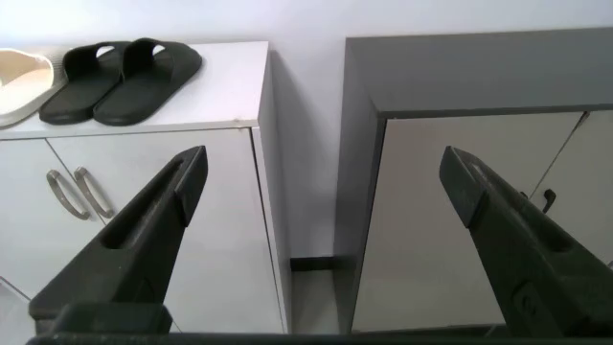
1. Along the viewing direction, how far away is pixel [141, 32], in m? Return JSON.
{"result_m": 0.529}
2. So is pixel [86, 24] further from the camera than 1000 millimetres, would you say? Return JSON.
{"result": false}
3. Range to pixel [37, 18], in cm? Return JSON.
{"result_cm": 50.0}
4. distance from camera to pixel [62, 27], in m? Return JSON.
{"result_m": 0.512}
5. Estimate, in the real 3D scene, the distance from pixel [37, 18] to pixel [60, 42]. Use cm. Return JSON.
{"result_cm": 4.1}
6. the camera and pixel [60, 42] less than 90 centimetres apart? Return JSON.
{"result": true}
